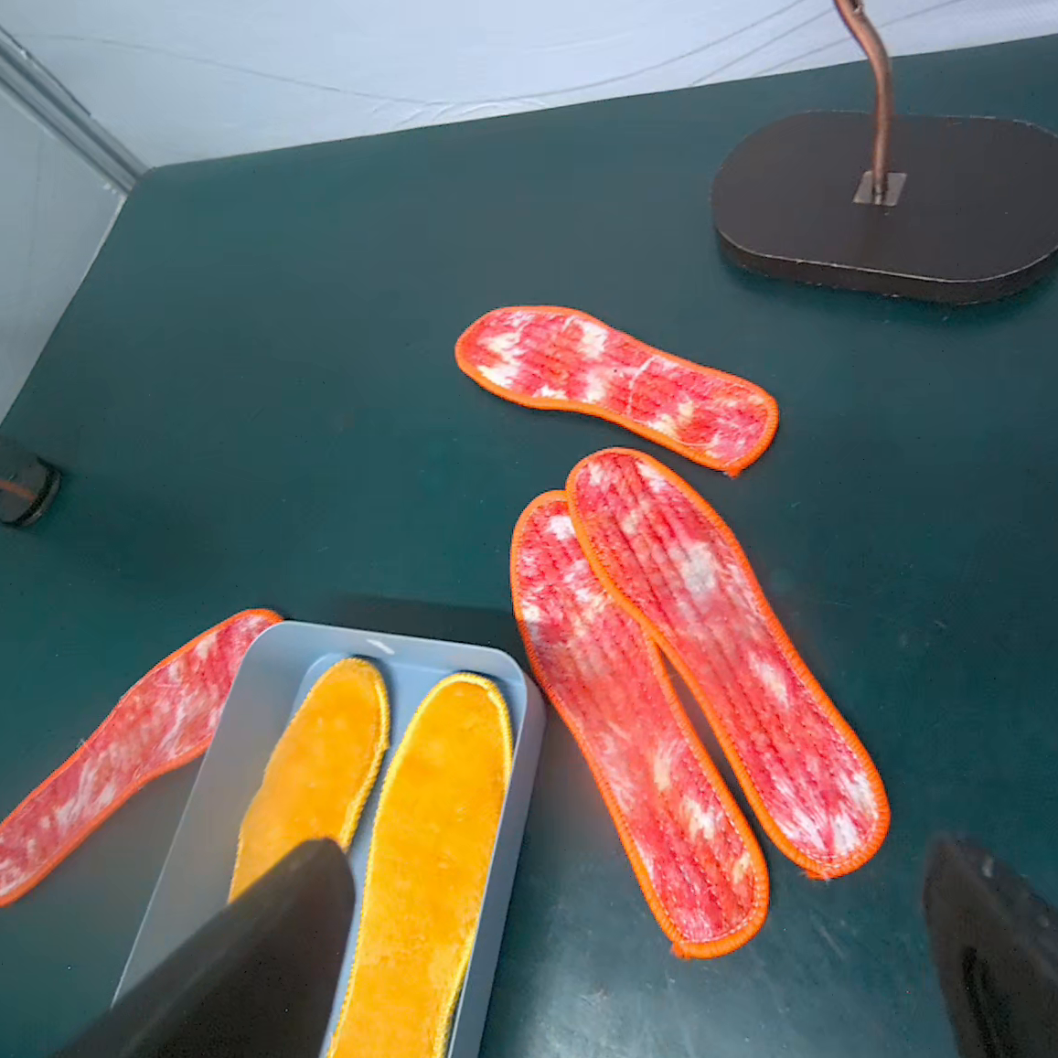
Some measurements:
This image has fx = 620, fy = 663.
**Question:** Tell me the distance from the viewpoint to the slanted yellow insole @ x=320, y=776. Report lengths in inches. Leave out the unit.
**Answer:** 13.7

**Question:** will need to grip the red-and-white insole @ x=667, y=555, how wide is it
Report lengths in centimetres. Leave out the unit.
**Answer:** 5.5

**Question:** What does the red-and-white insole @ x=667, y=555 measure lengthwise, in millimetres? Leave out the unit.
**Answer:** 243

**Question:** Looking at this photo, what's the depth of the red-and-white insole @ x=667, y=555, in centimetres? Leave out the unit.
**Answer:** 34.8

